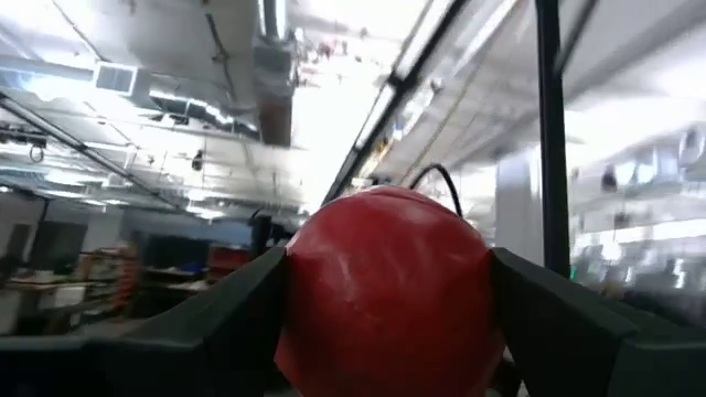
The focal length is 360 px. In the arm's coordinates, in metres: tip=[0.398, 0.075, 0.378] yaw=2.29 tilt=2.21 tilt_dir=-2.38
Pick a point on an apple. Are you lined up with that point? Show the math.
Apple: at (385, 292)
Spot straight below the gripper: (389, 264)
Gap right in the image ~ -0.002 m
Gap up in the image ~ -0.016 m
Image right, in the arm's axes = (cos(yaw), sin(yaw)) = (cos(2.29), sin(2.29)) = (-0.659, 0.752)
Image up, in the arm's axes = (-sin(yaw), cos(yaw)) = (-0.752, -0.659)
Move = gap right * image right + gap up * image up = -0.002 * (-0.659, 0.752) + (-0.016) * (-0.752, -0.659) = (0.013, 0.009) m
Target = tip + move = (0.398, 0.075) + (0.013, 0.009) = (0.411, 0.084) m
Distance to move = sqrt(0.013**2 + 0.009**2) = 0.016 m
Lined up (within 0.02 m)? 0.016 < 0.02, so yes
